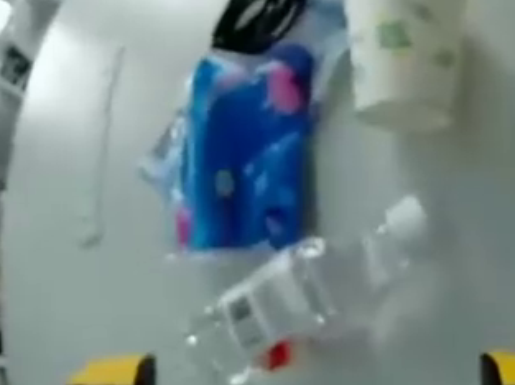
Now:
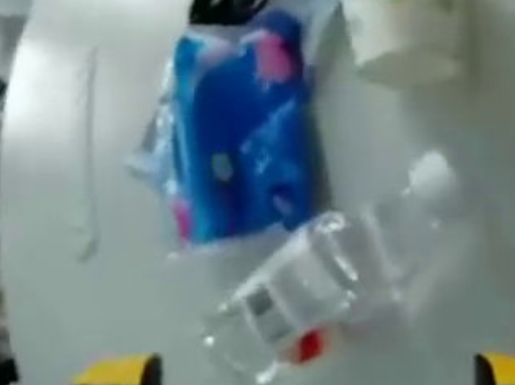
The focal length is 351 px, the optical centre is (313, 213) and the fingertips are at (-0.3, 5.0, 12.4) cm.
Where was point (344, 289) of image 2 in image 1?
[315, 310]
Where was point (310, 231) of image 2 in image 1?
[292, 253]
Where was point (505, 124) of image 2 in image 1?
[487, 174]
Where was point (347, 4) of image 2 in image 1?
[355, 50]
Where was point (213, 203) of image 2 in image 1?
[212, 215]
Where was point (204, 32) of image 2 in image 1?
[224, 56]
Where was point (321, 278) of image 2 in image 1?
[296, 296]
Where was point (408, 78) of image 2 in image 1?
[402, 124]
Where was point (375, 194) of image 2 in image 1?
[361, 225]
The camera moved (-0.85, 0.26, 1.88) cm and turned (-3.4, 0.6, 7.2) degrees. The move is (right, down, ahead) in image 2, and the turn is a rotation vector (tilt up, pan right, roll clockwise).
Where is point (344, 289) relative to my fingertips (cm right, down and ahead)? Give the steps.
Same point in image 1: (315, 310)
Lens distortion: small
Without the rotation = (315, 310) rotated by (3.4, -0.6, -7.2) degrees = (322, 287)
Shift in x = 322 − 344 = -22 px
Pixels from centre = 322 − 313 = 9 px
Depth = (focal length × move right − pixels from centre × move ahead) / shift = (351 × (-0.85) − 9 × 1.88) / (-22) = (-298.35 − 16.92) / (-22) = -315.27 / (-22) = 14.3 cm
Right of the camera = (x − centre x) × depth / focal length = (344 − 313) × 14.3 / 351 = 1.3 cm
Down from the camera = (y − centre y) × depth / focal length = (289 − 213) × 14.3 / 351 = 3.1 cm
Offset = (right, down, depth) − fingertips = (1.3, 3.1, 14.3) − (-0.3, 5.0, 12.4) = (1.6, -1.9, 1.9) cm
Would the fingertips close on that exact spot? no
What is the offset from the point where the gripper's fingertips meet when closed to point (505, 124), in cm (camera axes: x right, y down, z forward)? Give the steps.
Same point in image 1: (487, 174)
Lens distortion: too large to triangulate
Estimated depth ≈ 16.0 cm
Right of the camera ≈ 10.1 cm
Down from the camera ≈ -4.7 cm
Offset = (right, down, depth) − fingertips = (10.1, -4.7, 16.0) − (-0.3, 5.0, 12.4) = (10.4, -9.7, 3.6) cm
Would the fingertips close on that exact spot? no
